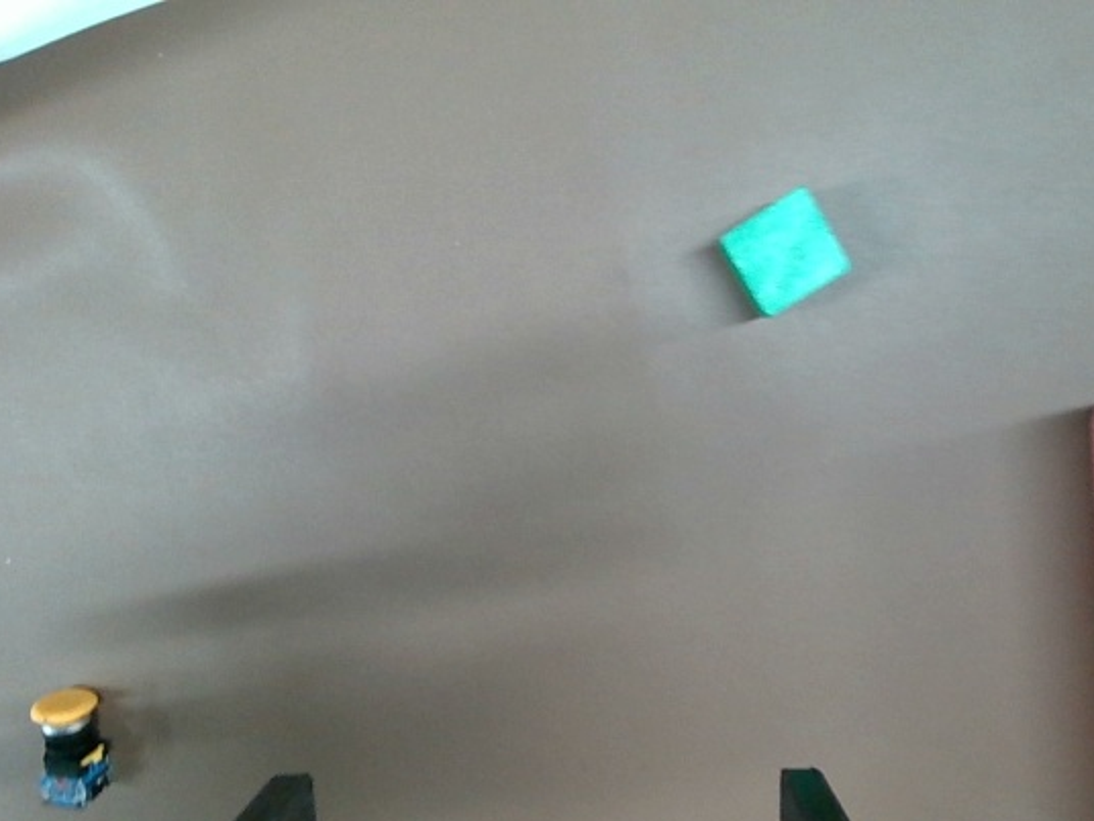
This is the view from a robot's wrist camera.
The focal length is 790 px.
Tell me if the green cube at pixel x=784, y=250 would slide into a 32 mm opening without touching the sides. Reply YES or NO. NO
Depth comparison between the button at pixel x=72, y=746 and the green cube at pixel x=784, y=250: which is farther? the button
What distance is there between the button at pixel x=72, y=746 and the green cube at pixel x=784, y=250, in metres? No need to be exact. 0.57 m
